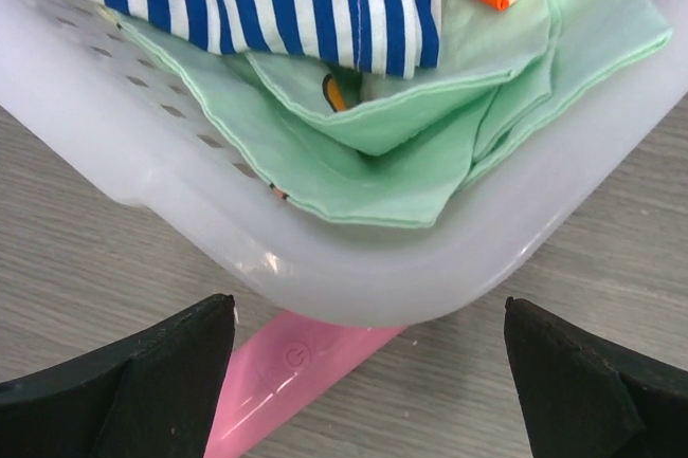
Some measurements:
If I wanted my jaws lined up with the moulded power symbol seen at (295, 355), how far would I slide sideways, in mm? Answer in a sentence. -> For the fingers to line up with the moulded power symbol seen at (295, 355), the hand should shift 25 millimeters left.
